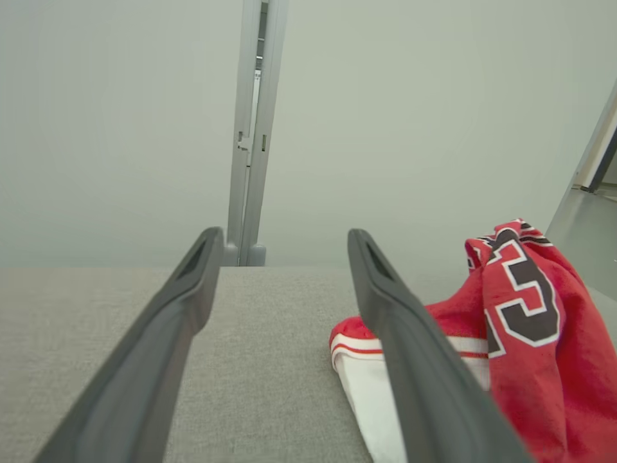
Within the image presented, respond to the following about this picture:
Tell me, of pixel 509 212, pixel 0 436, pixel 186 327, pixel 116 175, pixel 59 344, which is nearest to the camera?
pixel 186 327

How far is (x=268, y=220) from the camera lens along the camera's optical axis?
2.456 ft

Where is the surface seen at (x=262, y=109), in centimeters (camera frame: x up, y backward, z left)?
(24.9, -62.7, 9.2)

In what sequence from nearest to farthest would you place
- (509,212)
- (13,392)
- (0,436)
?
(0,436) < (13,392) < (509,212)

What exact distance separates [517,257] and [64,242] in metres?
0.765

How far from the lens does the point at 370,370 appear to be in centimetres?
26.5

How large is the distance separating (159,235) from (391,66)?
2.052ft

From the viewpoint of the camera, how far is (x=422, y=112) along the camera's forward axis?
74.7 centimetres

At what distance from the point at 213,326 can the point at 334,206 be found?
526 mm

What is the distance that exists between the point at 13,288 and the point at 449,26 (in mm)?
885

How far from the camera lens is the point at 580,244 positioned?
215.8 cm

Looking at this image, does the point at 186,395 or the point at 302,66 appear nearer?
the point at 186,395

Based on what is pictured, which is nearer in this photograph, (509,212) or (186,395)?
(186,395)

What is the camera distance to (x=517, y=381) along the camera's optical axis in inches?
7.84

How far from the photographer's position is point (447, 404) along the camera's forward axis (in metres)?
0.060

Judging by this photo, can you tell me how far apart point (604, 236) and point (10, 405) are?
125.00 inches

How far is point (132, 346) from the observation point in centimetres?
6.2

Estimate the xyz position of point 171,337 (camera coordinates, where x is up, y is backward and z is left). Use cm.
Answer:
(-2.3, -6.7, 3.0)

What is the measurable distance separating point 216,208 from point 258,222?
0.107 metres

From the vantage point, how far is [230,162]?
2.151 ft

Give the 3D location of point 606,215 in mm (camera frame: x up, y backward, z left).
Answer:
(147, -2948, -2644)

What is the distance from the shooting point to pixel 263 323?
32.6 cm

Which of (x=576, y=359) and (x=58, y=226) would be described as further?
(x=58, y=226)
